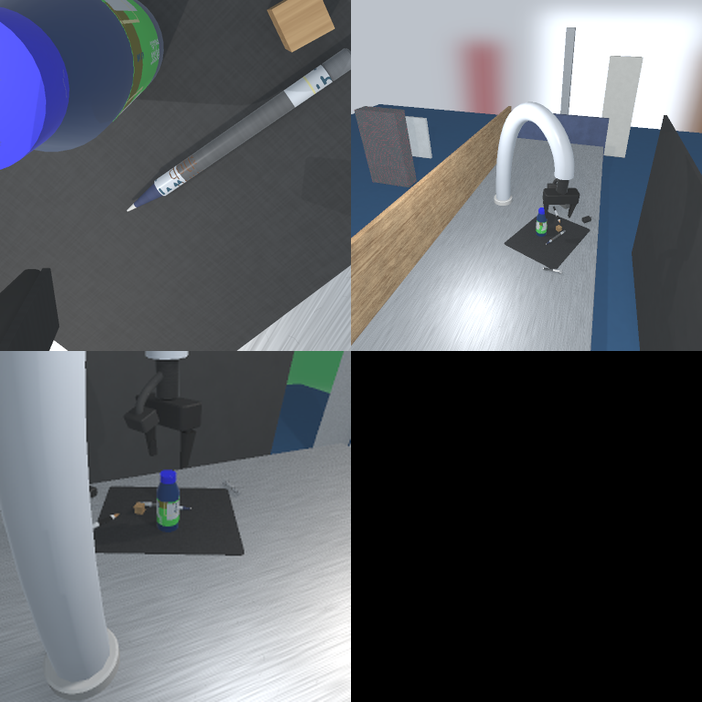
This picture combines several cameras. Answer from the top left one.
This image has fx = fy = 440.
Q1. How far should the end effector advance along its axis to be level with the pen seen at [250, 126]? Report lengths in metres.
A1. 0.10 m

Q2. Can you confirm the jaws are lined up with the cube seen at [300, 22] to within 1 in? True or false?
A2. False

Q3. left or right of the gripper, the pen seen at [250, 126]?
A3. Right

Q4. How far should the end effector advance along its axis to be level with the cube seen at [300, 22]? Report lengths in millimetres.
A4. 92 mm

